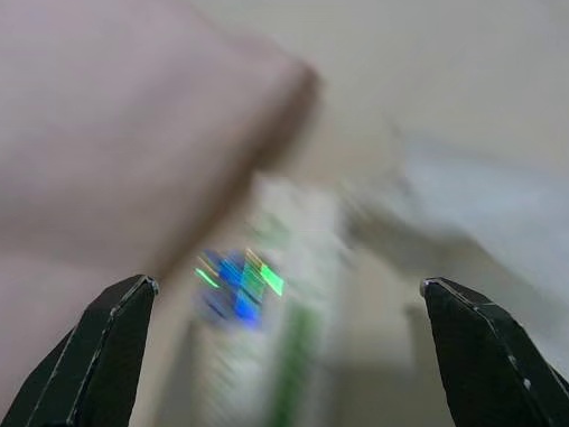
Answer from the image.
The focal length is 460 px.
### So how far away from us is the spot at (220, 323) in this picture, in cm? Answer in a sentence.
Seen from the camera, the spot at (220, 323) lies at a depth of 14.1 cm.

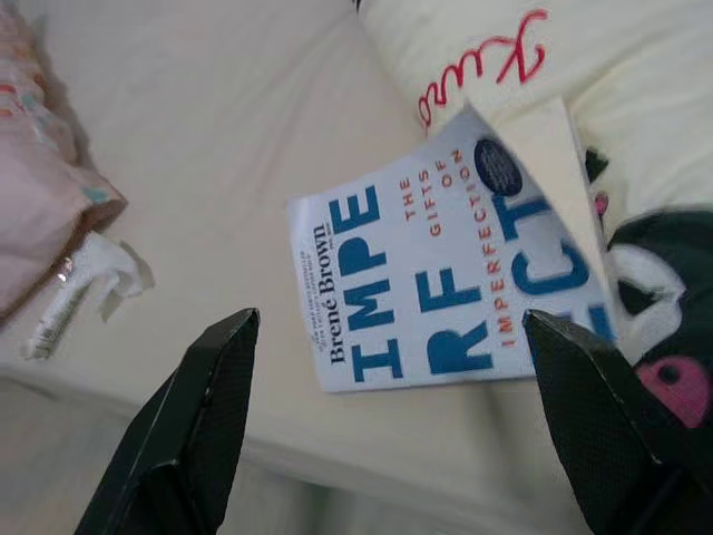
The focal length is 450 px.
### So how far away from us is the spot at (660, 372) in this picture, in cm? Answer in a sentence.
Seen from the camera, the spot at (660, 372) lies at a depth of 17.3 cm.

